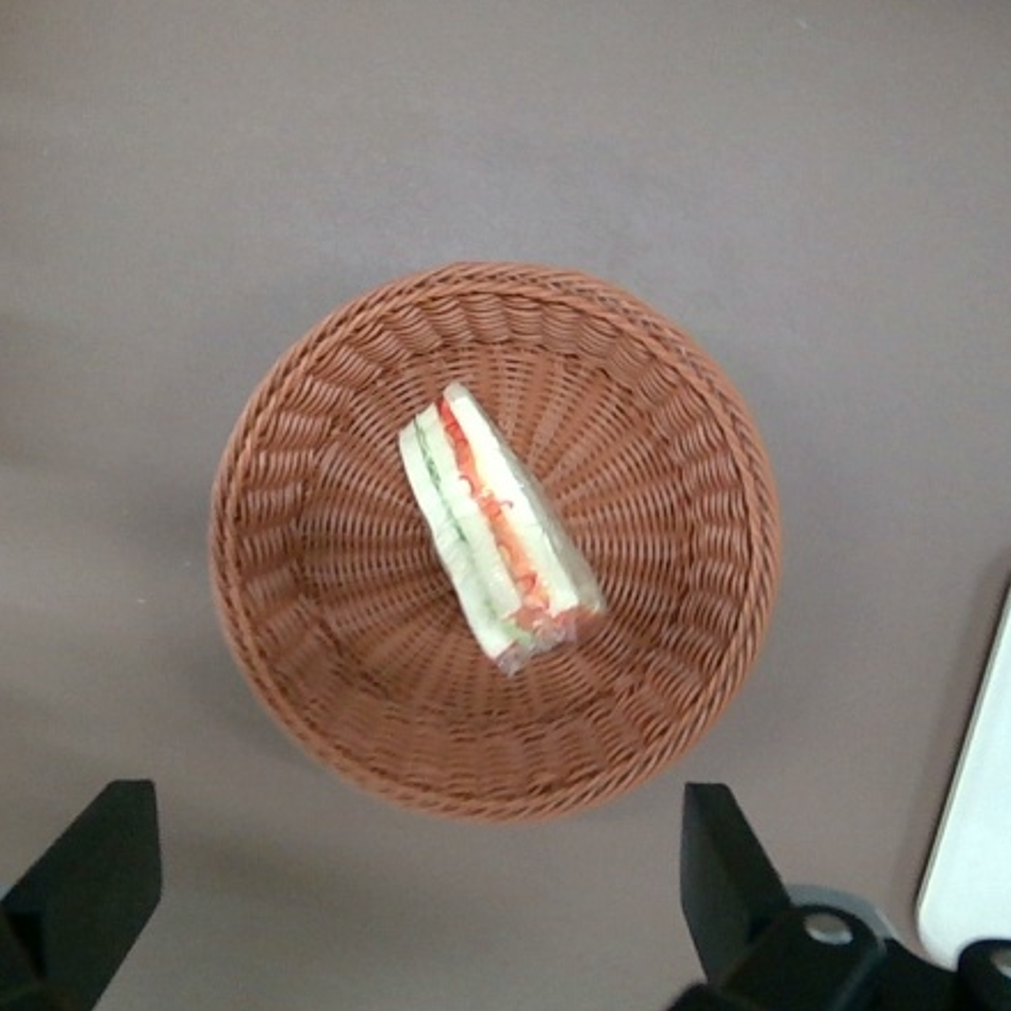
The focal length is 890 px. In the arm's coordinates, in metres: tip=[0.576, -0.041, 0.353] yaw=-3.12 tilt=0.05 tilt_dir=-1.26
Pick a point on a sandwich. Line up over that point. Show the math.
Sandwich: at (492, 525)
Spot straight below the gripper: (472, 564)
Error right in the picture ≈ 0.010 m
Error up in the picture ≈ 0.017 m
Picture right, in the arm's axes = (cos(yaw), sin(yaw)) = (cos(-3.12), sin(-3.12)) = (-1.000, -0.022)
Picture up, in the arm's axes = (-sin(yaw), cos(yaw)) = (0.022, -1.000)
Move = error right * picture right + error up * picture up = 0.010 * (-1.000, -0.022) + 0.017 * (0.022, -1.000) = (-0.010, -0.017) m
New position = tip + move = (0.576, -0.041) + (-0.010, -0.017) = (0.566, -0.058) m
Length of the move = sqrt((-0.010)^2 + (-0.017)^2) = 0.01972 m
Lined up already (within 0.02 m)? 0.01972 < 0.02, so yes
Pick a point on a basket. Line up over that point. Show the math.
Basket: at (276, 639)
Spot straight below the gripper: (472, 564)
Error right in the picture ≈ -0.108 m
Error up in the picture ≈ -0.053 m
Picture right, in the arm's axes = (cos(yaw), sin(yaw)) = (cos(-3.12), sin(-3.12)) = (-1.000, -0.022)
Picture up, in the arm's axes = (-sin(yaw), cos(yaw)) = (0.022, -1.000)
Move = error right * picture right + error up * picture up = -0.108 * (-1.000, -0.022) + (-0.053) * (0.022, -1.000) = (0.107, 0.055) m
New position = tip + move = (0.576, -0.041) + (0.107, 0.055) = (0.683, 0.014) m
Length of the move = sqrt(0.107^2 + 0.055^2) = 0.120 m
Lined up already (within 0.02 m)? 0.120 >= 0.02, so no
